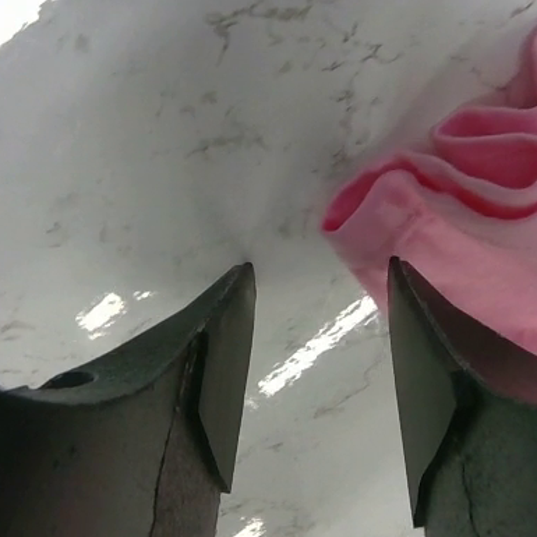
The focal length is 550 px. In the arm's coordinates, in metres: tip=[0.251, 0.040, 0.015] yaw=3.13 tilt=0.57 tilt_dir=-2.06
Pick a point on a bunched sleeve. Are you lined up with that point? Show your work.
Bunched sleeve: at (497, 156)
Going straight down, the gripper lands at: (310, 264)
Gap right in the image ≈ 0.050 m
Gap up in the image ≈ 0.031 m
Image right, in the arm's axes = (cos(yaw), sin(yaw)) = (cos(3.13), sin(3.13)) = (-1.000, 0.012)
Image up, in the arm's axes = (-sin(yaw), cos(yaw)) = (-0.012, -1.000)
Move = gap right · image right + gap up · image up = 0.050 · (-1.000, 0.012) + 0.031 · (-0.012, -1.000) = (-0.050, -0.030) m
Goal = tip + move = (0.251, 0.040) + (-0.050, -0.030) = (0.201, 0.010) m
Length of the move = √((-0.050)² + (-0.030)²) = 0.058 m
Lined up (within 0.02 m)? 0.058 ≥ 0.02, so no
